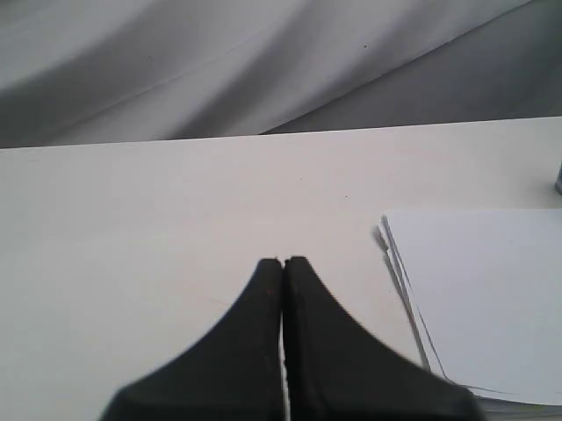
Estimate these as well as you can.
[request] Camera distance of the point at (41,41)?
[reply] 803 mm
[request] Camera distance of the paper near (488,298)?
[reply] 372 mm
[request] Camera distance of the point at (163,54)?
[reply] 870 mm
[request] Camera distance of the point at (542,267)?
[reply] 397 mm
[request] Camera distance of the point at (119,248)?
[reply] 468 mm
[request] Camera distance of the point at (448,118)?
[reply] 1028 mm
